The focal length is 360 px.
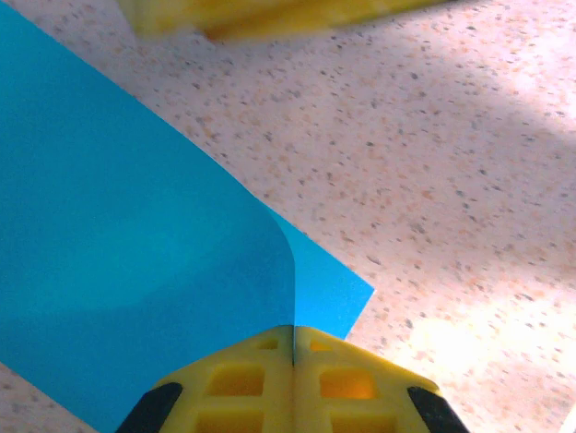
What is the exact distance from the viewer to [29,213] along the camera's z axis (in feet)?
0.407

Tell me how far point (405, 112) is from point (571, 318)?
0.123 meters

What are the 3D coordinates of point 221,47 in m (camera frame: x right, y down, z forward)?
(-0.030, -0.076, 0.161)

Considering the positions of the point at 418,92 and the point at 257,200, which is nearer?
the point at 257,200

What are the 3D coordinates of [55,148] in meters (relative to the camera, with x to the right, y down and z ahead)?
(-0.086, -0.025, 0.132)

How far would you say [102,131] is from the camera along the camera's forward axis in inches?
5.44

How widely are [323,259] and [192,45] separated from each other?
0.110m

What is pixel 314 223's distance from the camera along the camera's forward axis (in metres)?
0.150

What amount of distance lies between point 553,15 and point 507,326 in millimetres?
182

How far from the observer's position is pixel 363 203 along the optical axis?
157 mm

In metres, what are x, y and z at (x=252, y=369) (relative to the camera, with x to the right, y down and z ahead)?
(-0.007, 0.031, 0.072)

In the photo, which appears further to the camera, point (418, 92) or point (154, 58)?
point (418, 92)

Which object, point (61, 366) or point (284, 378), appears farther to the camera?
point (61, 366)

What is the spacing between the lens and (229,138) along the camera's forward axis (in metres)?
0.152

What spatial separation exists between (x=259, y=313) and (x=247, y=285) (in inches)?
0.43

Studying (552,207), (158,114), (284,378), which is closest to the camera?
(284,378)

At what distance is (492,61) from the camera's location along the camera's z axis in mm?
190

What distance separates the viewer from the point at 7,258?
0.120 m

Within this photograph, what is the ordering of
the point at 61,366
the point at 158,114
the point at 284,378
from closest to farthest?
the point at 284,378 < the point at 61,366 < the point at 158,114

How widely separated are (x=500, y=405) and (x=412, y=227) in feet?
0.268

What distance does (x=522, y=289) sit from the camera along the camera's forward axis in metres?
0.162

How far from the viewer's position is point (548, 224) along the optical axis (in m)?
0.173
